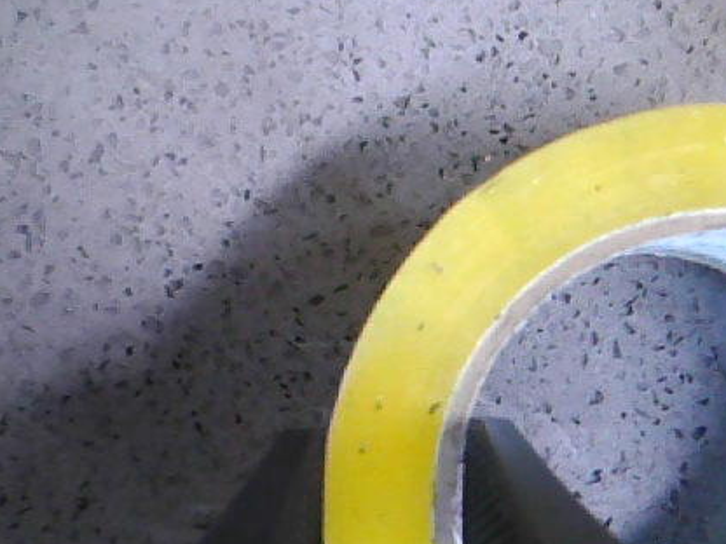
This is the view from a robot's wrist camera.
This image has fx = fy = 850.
Relative to the camera, the surface at x=143, y=278 sits at a depth of 6.6 inches.
The distance between the camera and the surface at x=487, y=532 comes out to 3.7 inches.
Looking through the camera, the surface at x=559, y=426 is about 6.4 inches away.
